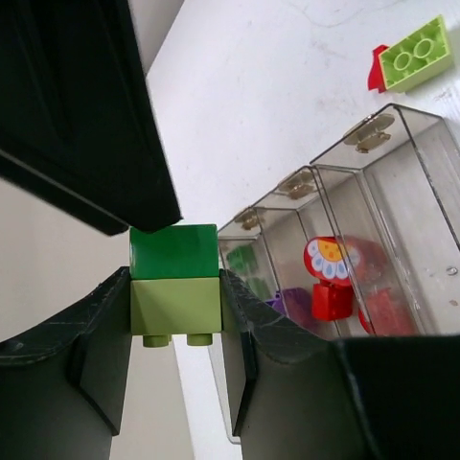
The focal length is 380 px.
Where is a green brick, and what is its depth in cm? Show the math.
Location: (180, 251)
Edges: (131, 253), (217, 250)
Size in the image = √((217 − 131)² + (253 − 250)²) = 86 px
Physical size ≈ 3.1 cm
Depth = focal length × physical size ÷ size in the image = 380 × 3.1 ÷ 86 = 13.7 cm
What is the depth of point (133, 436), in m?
0.59
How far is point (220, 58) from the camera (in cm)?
54.0
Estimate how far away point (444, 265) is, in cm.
28.5
